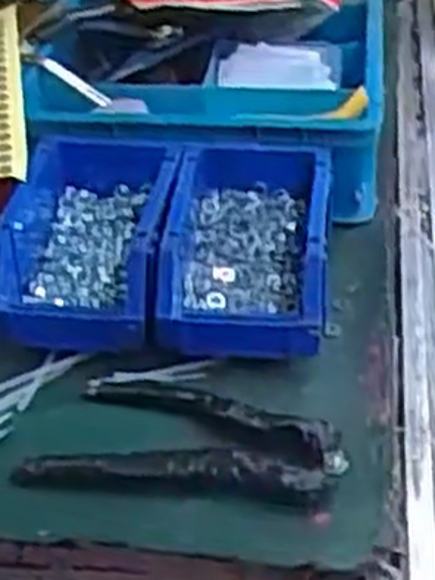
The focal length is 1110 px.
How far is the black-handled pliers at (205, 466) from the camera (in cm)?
62.5
